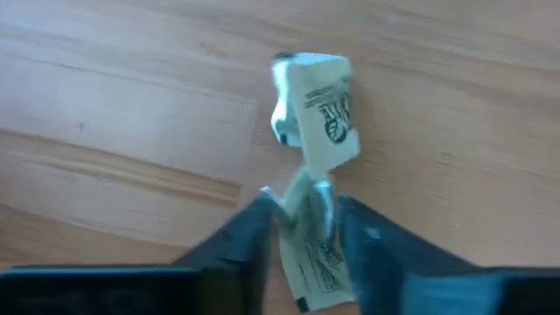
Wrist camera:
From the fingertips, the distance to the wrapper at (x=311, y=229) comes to 0.6 in.
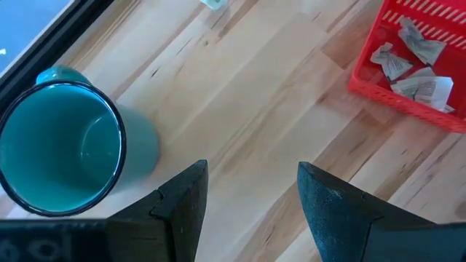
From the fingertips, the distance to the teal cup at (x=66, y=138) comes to 9.3 in.
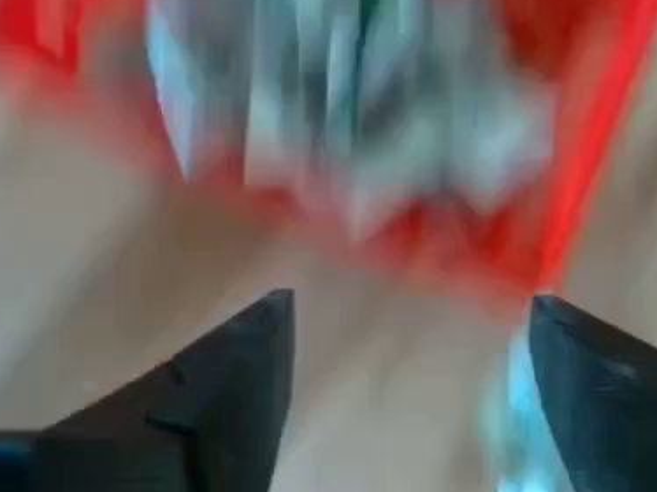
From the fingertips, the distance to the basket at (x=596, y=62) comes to 4.2 in.
